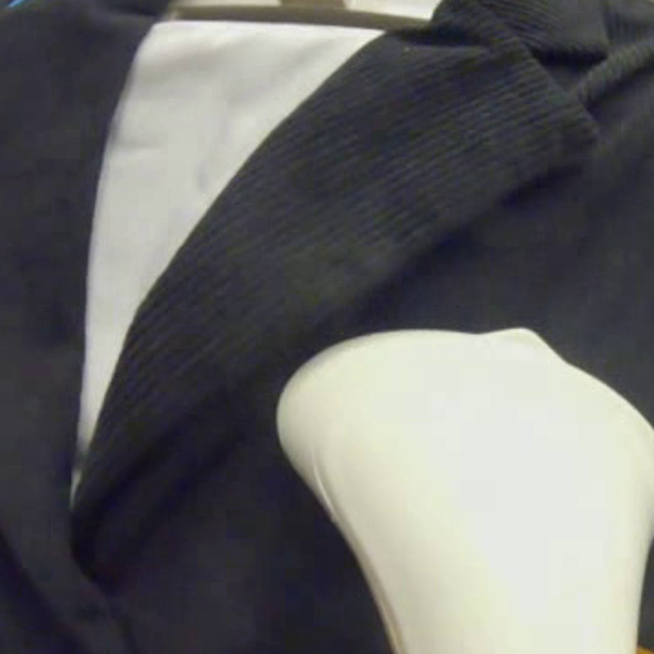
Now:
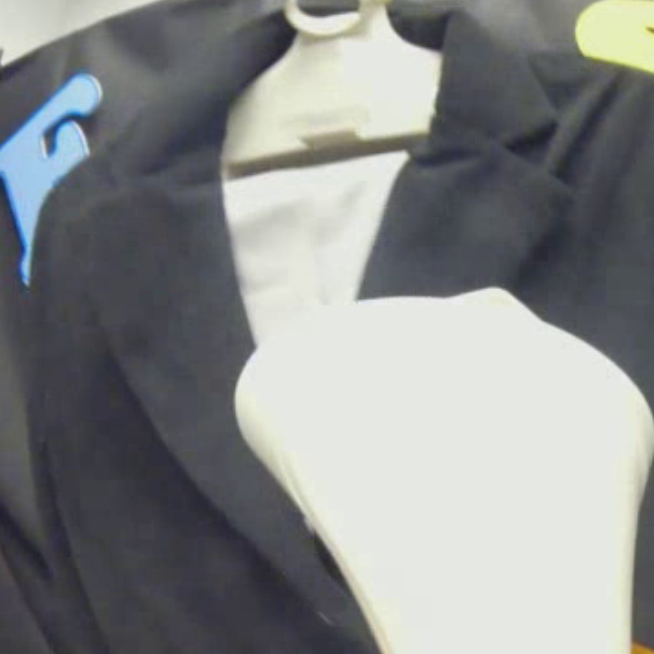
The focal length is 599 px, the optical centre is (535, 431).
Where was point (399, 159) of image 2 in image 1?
[377, 34]
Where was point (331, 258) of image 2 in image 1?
[236, 126]
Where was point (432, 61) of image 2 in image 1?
out of view
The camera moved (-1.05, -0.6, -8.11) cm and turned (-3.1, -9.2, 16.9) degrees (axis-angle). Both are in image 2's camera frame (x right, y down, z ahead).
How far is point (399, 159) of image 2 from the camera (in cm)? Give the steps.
Match in image 1: (377, 34)
Lens distortion: too large to triangulate
Depth by eye ≈ 24.0 cm
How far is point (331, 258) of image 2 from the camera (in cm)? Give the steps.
Match in image 1: (236, 126)
Lens distortion: too large to triangulate
Depth by eye ≈ 23.9 cm
